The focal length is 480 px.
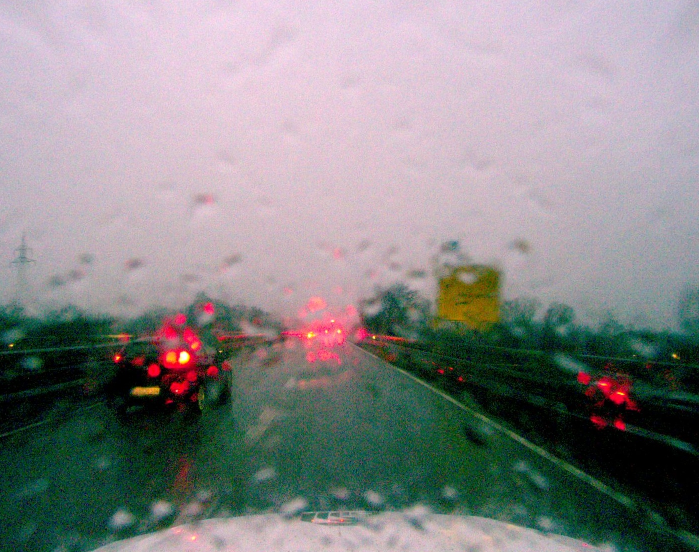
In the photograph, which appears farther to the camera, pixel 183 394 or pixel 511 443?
pixel 183 394

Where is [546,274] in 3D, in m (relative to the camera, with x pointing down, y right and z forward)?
(-0.04, 7.00, 17.60)

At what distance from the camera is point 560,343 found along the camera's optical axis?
18306 mm

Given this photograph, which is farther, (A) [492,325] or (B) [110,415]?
(A) [492,325]

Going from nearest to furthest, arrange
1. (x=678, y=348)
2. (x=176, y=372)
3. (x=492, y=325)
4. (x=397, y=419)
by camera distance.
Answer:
(x=176, y=372), (x=397, y=419), (x=492, y=325), (x=678, y=348)

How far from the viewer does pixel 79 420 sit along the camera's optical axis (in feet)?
22.4

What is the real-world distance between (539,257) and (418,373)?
275 inches

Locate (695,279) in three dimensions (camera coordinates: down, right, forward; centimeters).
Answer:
(24, 1707, 2456)

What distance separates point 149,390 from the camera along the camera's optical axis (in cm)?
708

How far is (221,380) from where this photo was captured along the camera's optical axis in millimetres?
10221

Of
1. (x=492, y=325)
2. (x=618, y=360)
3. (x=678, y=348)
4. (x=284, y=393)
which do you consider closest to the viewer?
(x=618, y=360)

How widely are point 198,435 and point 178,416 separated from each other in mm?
723

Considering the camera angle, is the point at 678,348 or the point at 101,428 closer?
the point at 101,428

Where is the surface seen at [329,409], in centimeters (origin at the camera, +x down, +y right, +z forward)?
(250, -39, 901)

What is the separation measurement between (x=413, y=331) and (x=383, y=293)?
192cm

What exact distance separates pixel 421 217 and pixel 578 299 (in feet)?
21.7

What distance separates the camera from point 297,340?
6255 cm

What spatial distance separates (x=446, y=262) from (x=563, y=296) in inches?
176

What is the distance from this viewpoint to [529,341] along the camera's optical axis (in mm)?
18743

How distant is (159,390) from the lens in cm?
706

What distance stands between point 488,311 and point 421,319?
263 cm

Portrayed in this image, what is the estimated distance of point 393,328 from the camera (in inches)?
764

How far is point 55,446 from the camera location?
635cm
